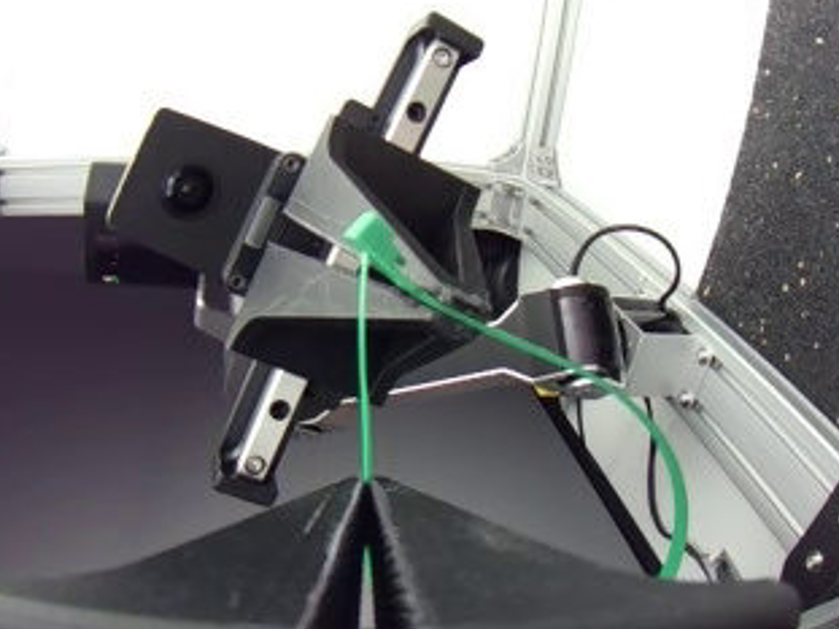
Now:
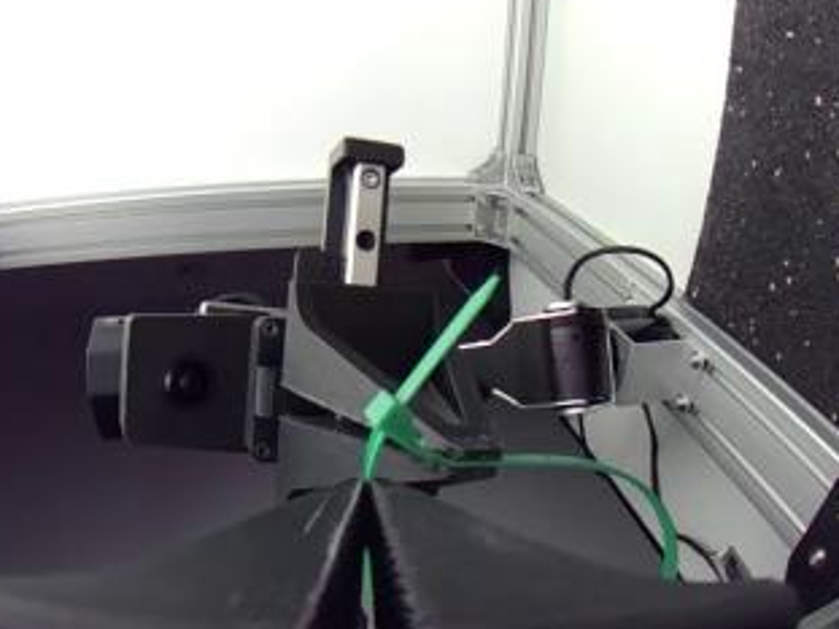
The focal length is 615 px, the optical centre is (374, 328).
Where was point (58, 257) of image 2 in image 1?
[69, 208]
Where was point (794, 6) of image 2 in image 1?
[825, 14]
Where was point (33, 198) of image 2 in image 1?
[49, 149]
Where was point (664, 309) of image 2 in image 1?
[673, 301]
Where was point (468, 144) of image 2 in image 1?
[491, 135]
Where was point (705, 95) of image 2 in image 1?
[731, 98]
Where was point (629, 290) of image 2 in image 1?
[640, 283]
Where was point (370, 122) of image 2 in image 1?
hidden
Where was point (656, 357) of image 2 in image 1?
[664, 351]
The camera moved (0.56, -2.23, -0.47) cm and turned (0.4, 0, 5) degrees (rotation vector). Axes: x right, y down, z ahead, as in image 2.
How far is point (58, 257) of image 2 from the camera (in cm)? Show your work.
Same point in image 1: (69, 208)
Lens distortion: too large to triangulate
Depth by eye ≈ 70.0 cm
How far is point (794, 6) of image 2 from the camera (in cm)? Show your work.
Same point in image 1: (825, 14)
Lens distortion: too large to triangulate
Depth by eye ≈ 30.1 cm
